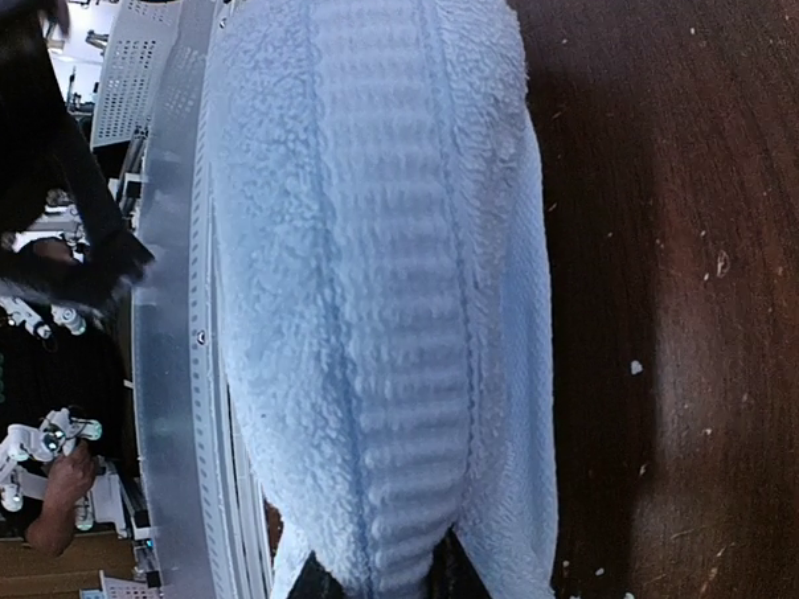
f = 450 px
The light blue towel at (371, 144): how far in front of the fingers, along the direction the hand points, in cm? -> 0.7
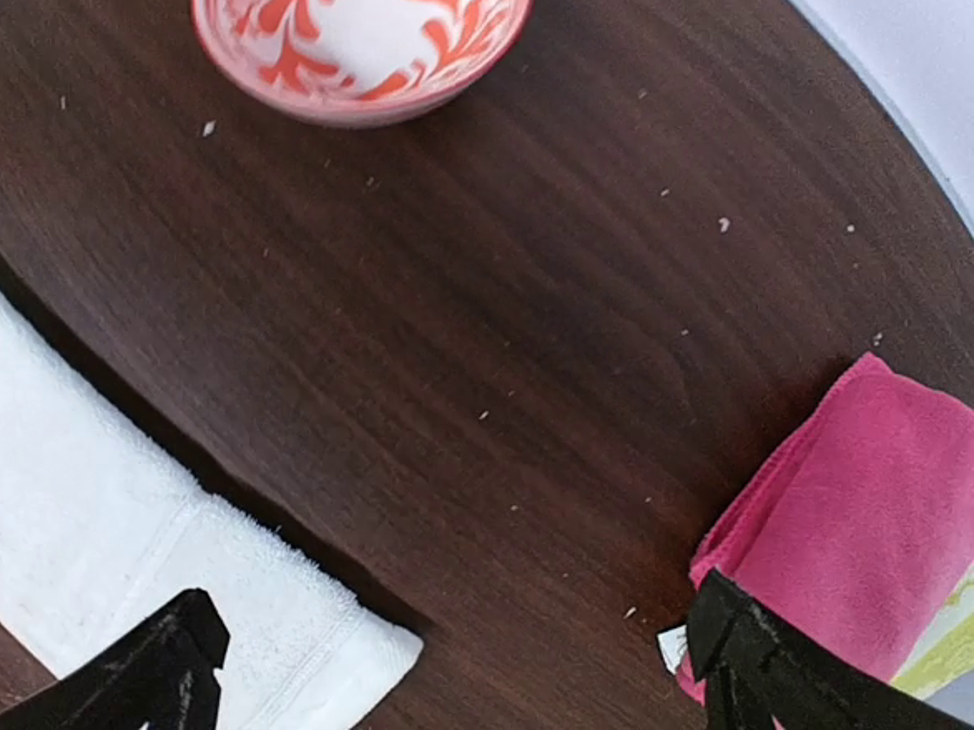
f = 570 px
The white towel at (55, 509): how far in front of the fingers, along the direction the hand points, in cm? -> 7.9
